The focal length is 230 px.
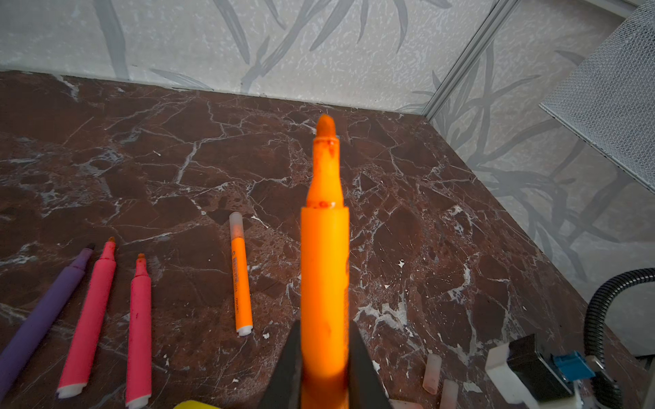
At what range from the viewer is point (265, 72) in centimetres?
49.2

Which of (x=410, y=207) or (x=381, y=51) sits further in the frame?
(x=381, y=51)

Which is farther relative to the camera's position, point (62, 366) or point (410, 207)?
point (410, 207)

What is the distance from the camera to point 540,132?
22.19 inches

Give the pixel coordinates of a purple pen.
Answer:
(43, 319)

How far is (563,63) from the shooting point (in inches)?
20.43

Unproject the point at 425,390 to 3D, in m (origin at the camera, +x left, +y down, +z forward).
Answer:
(-0.113, 0.199, 0.262)

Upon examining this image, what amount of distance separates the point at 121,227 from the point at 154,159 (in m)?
0.102

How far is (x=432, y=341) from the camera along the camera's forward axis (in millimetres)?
300

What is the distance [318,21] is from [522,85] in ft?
1.751

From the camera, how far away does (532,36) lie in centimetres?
55.6

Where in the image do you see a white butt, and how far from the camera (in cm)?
(244, 331), 22.5 cm

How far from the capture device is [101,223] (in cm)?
24.4

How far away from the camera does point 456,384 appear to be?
26.7 centimetres

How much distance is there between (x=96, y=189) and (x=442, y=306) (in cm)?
46.8

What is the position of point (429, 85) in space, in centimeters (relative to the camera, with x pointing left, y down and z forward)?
(-32.2, -34.4, 71.5)

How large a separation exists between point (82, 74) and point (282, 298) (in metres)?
0.461

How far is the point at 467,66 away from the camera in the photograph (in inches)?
26.53

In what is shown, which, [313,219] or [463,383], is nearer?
[313,219]

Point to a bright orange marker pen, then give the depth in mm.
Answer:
(324,261), 64 mm
